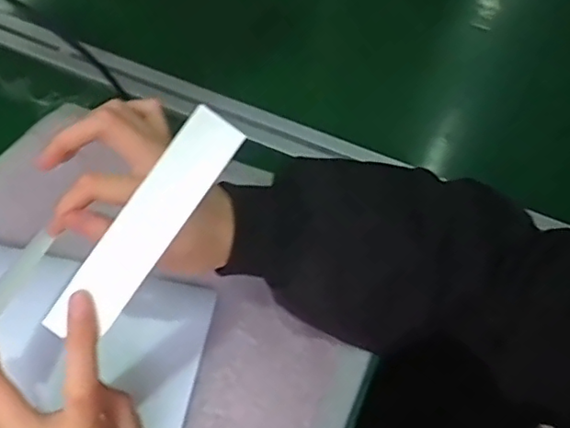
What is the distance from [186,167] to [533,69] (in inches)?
46.43

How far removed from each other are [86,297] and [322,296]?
16.4 cm

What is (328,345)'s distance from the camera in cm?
39.3

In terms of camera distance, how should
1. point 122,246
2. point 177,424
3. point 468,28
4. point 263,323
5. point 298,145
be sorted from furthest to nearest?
point 468,28 → point 298,145 → point 263,323 → point 177,424 → point 122,246

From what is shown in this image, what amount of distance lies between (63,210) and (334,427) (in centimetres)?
20.7

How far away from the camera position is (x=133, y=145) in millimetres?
308

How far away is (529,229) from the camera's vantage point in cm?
41.5

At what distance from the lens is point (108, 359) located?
361 mm

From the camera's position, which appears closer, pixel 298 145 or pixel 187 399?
pixel 187 399

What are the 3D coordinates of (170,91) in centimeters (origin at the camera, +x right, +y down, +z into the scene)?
(-11.1, -11.8, 55.3)

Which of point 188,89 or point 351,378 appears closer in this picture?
point 351,378

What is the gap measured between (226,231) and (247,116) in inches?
8.57

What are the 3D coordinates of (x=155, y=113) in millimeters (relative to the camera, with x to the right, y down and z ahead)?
(-77, -60, 340)

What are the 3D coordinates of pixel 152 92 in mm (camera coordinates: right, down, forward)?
(-127, -116, 546)

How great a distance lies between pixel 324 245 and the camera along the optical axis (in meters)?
0.360

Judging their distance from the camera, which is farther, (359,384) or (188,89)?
(188,89)

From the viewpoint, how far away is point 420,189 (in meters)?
0.404

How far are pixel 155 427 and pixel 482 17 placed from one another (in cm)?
109.1

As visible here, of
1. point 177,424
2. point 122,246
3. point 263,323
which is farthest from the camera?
point 263,323

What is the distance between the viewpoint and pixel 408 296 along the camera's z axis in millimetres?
365

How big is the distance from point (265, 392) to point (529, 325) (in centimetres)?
16.4

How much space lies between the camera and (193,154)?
0.820 feet

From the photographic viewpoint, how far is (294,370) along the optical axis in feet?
1.236
